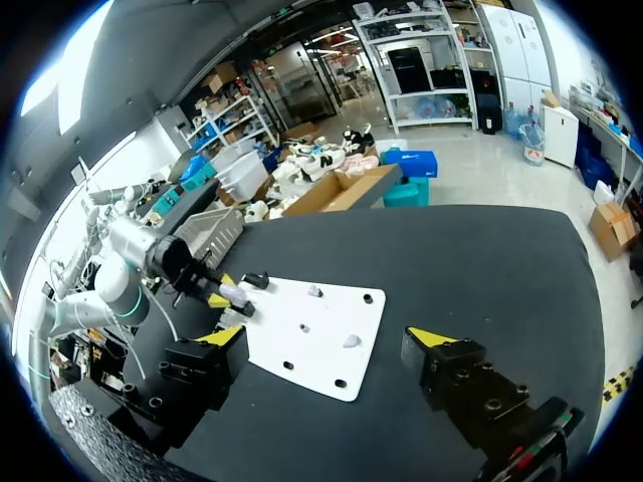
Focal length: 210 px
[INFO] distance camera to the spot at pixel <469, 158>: 162.4 cm.
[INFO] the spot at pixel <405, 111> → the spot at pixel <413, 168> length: 198.5 cm.
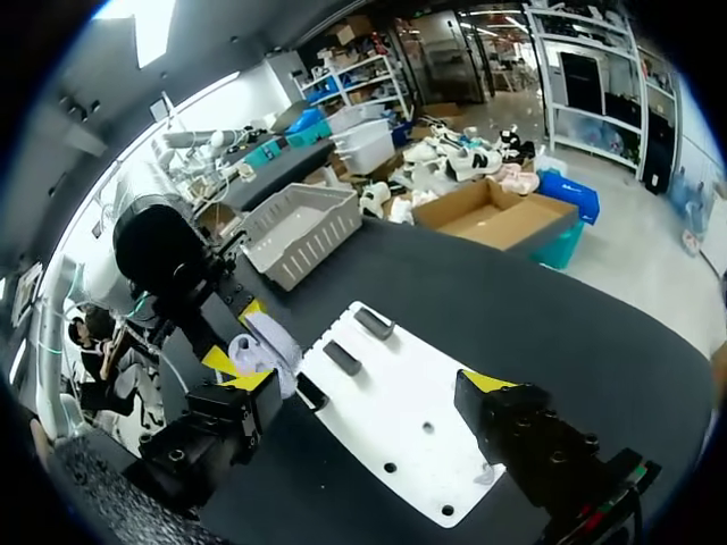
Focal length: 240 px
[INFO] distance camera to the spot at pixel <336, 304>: 38.9 cm.
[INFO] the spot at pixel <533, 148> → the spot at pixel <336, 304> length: 119.6 cm.
